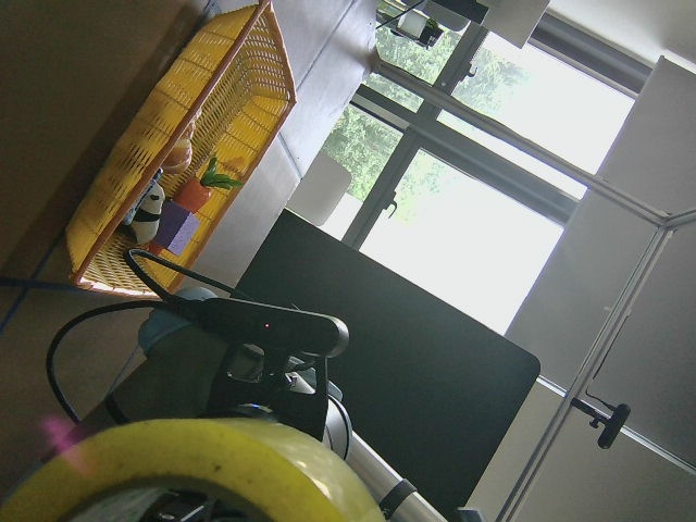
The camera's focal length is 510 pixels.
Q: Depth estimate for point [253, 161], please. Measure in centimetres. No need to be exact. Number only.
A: 84
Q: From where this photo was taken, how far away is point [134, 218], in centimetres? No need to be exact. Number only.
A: 62
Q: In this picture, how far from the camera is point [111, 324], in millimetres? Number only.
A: 824
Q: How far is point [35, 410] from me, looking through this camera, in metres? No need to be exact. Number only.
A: 0.74
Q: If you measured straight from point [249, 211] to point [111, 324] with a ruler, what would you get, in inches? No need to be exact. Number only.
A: 17
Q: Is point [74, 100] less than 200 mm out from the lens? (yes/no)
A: No
